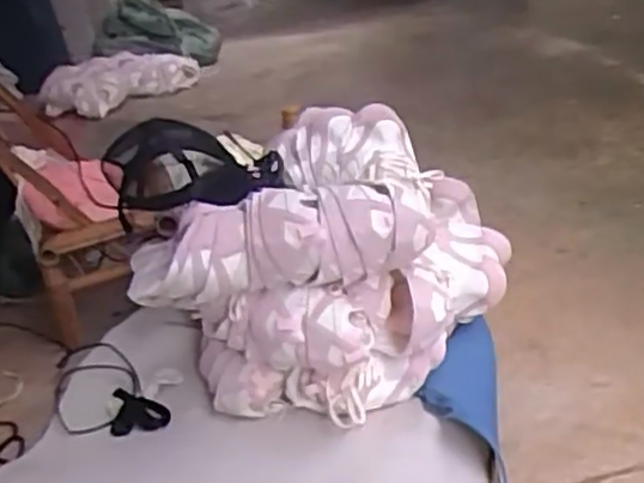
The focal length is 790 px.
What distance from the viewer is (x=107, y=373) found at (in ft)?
4.670

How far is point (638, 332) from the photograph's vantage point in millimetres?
1349

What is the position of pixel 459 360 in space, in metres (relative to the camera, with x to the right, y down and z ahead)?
(0.223, 0.193, 1.270)

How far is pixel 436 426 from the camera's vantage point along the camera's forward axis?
116.6 centimetres

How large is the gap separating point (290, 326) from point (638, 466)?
531 millimetres

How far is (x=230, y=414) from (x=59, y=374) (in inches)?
14.17

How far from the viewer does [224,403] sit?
4.163 feet

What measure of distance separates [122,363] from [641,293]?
97.5cm

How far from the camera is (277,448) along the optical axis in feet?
4.092

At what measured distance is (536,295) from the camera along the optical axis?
151.2cm

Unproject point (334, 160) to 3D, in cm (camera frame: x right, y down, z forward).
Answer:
(2.2, -13.3, 131.3)

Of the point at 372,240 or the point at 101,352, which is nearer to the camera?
the point at 372,240

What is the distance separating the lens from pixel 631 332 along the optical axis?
4.441 ft

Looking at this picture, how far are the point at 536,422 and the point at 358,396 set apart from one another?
0.280 meters

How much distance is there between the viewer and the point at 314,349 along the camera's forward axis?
45.14 inches

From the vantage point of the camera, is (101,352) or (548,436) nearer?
(548,436)

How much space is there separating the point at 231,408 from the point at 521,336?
1.718 ft

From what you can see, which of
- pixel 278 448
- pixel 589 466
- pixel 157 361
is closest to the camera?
pixel 589 466

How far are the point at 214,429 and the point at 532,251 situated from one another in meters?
0.785

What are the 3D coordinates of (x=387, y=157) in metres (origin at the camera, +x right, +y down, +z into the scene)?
(0.105, -0.133, 1.269)

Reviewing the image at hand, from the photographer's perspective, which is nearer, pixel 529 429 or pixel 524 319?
pixel 529 429

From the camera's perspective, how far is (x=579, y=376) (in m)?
1.272

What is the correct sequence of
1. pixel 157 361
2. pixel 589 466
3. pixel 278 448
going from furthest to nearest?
pixel 157 361, pixel 278 448, pixel 589 466
